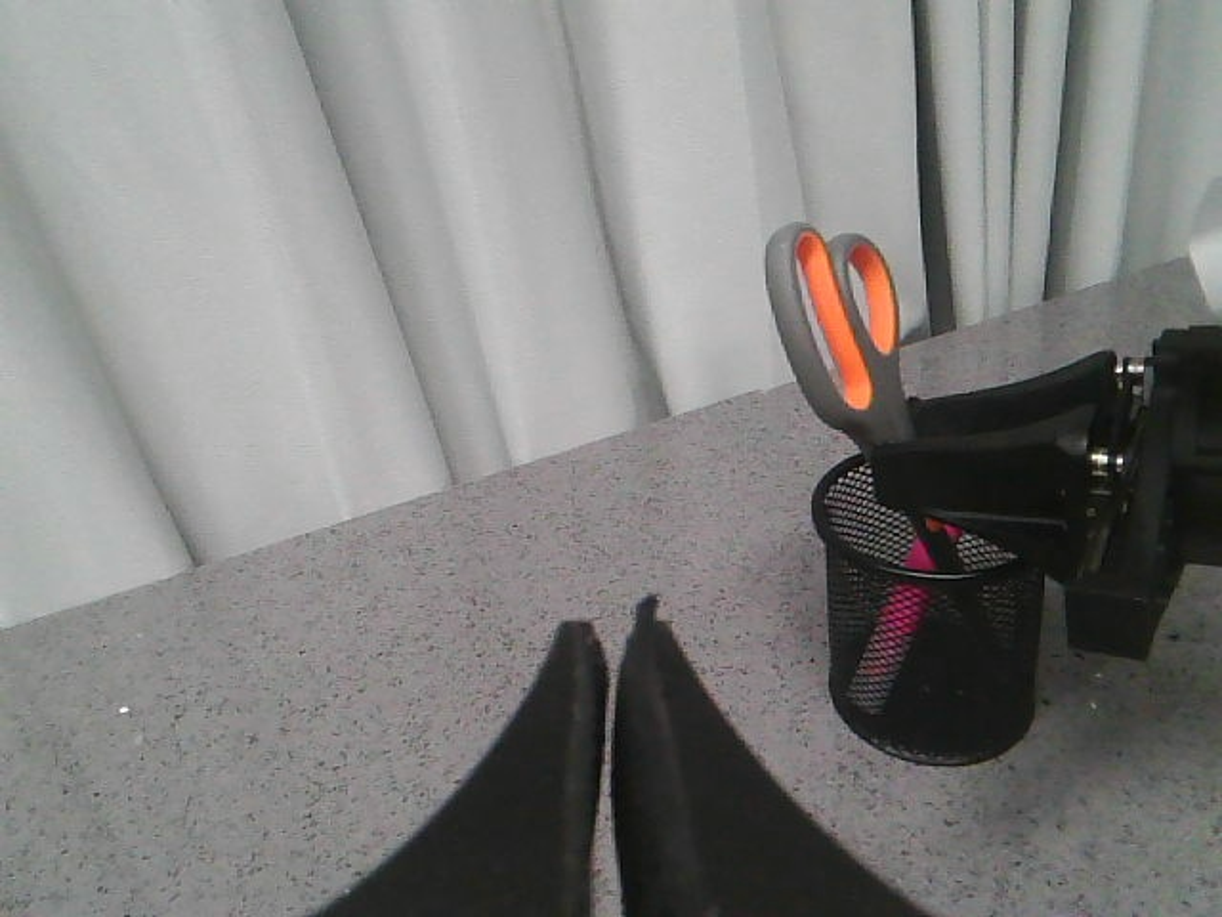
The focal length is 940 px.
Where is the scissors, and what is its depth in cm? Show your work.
Pixel: (812, 268)
Edges: (818, 233), (868, 453)
Size in pixels = √((868 - 818)² + (453 - 233)²) = 226 px
Actual size ≈ 7.7 cm
Depth = focal length · actual size / size in pixels = 940 · 7.7 / 226 = 32.0 cm
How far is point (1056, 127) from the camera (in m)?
0.667
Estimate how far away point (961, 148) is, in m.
0.647
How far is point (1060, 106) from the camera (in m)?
0.664
